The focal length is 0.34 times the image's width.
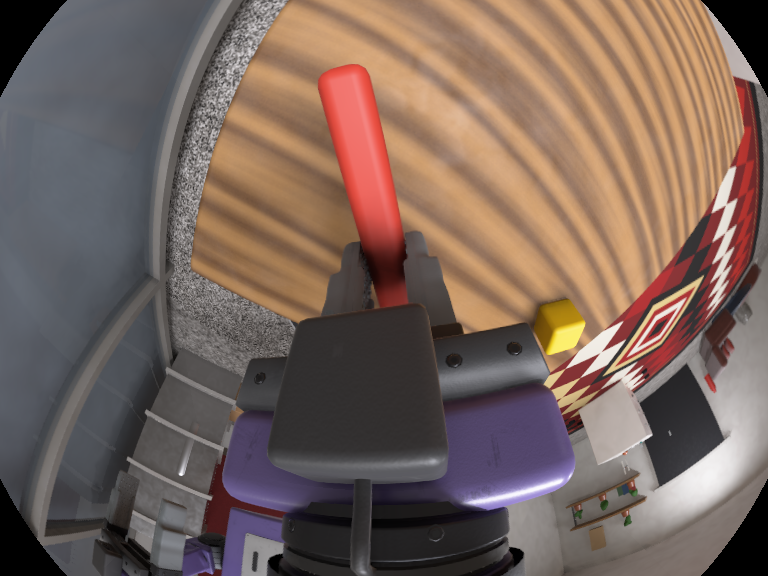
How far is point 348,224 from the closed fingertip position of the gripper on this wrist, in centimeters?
12.4

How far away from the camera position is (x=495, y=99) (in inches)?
7.07

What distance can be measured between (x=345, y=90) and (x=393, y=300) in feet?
0.40

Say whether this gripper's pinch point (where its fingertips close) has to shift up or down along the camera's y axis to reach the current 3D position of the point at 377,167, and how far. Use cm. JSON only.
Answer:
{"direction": "up", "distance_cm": 3.7}

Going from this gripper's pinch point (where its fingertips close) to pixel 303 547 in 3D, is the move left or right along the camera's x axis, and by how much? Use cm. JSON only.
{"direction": "left", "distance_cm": 1.8}

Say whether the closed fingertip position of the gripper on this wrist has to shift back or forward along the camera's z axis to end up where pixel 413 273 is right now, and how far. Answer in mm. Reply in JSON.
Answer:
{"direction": "back", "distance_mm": 41}

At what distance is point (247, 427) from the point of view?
2.36 inches

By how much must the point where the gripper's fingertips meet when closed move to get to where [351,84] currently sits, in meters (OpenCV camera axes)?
(-0.016, -0.068, -0.070)

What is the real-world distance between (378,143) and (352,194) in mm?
29

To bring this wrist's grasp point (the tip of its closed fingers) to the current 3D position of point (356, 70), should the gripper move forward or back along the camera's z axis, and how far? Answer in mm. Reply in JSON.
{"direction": "back", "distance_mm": 73}

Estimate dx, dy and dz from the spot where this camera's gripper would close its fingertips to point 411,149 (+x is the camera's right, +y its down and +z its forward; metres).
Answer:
(0.024, -0.109, 0.059)

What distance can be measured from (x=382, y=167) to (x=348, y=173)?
0.02 m

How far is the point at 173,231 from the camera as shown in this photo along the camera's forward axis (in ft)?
3.42

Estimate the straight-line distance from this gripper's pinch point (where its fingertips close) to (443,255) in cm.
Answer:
14.8

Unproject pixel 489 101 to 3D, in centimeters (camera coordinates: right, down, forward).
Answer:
(9.8, -17.3, 18.2)

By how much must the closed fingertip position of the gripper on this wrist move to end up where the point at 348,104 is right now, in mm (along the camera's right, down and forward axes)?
(-17, -61, -64)

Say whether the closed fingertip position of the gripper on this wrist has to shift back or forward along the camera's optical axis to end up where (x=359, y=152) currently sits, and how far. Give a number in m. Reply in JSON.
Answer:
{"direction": "back", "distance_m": 0.050}

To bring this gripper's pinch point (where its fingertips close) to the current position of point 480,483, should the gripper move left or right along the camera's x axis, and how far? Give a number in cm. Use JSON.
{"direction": "right", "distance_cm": 1.8}

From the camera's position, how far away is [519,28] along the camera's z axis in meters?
0.13

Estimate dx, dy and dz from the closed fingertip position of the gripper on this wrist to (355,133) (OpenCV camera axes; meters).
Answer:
(-0.015, -0.050, -0.055)
